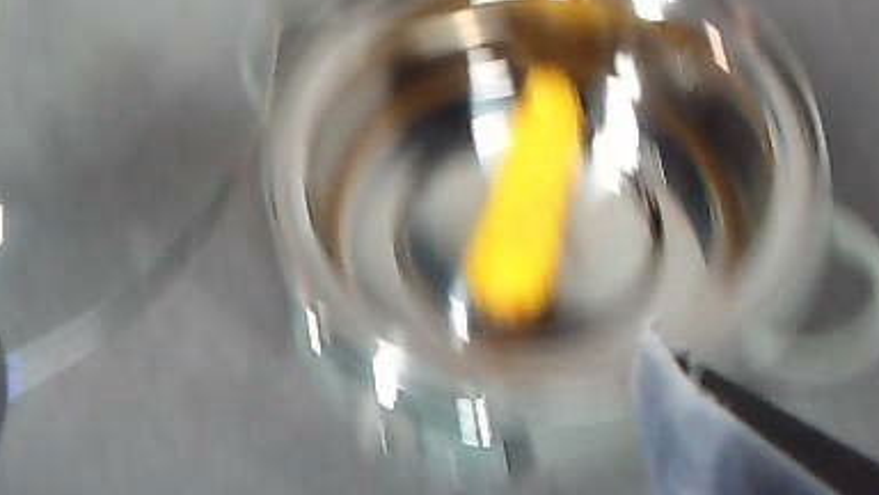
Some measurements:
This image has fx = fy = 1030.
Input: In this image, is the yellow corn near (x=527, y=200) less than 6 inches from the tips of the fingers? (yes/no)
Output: No
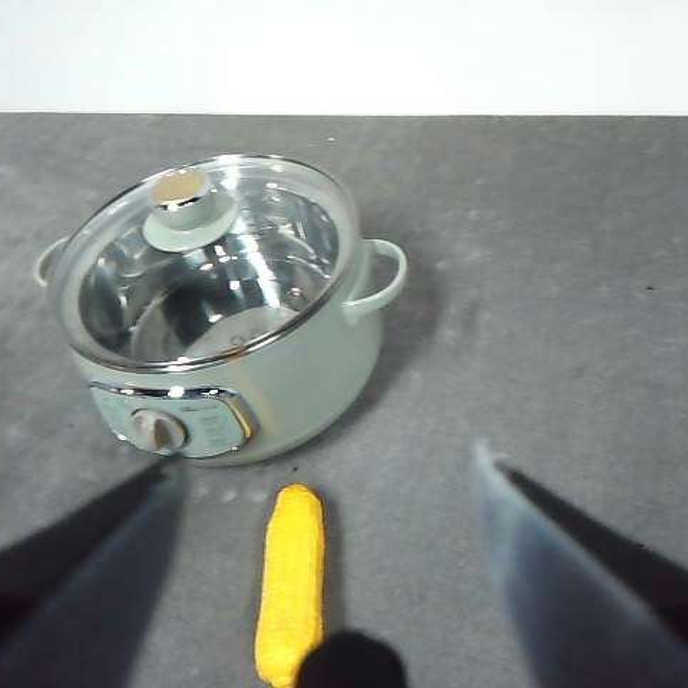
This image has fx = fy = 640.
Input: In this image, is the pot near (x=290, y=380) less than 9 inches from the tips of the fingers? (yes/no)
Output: No
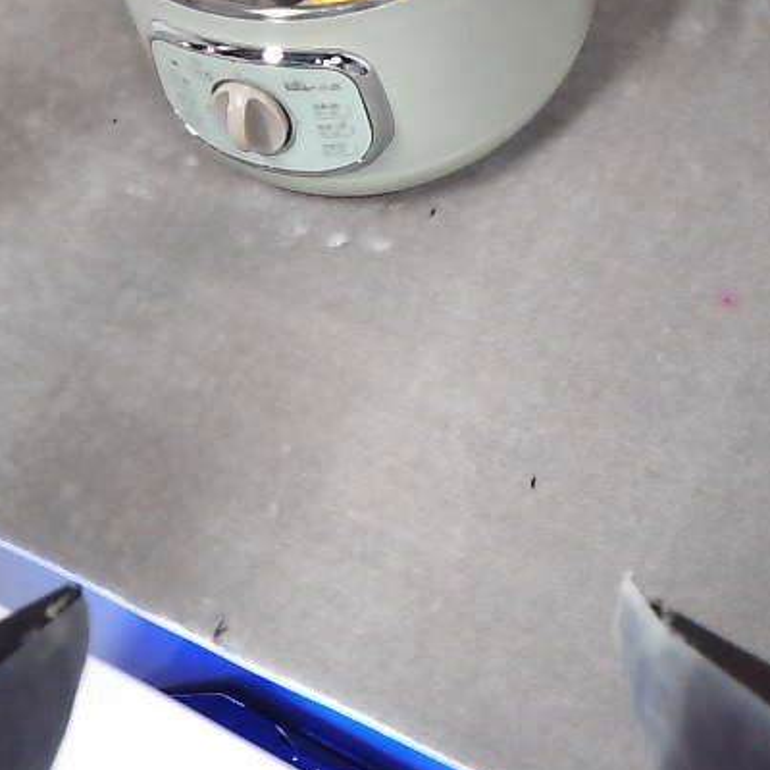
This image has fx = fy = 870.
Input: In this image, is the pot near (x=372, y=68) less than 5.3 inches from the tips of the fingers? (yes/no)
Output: No
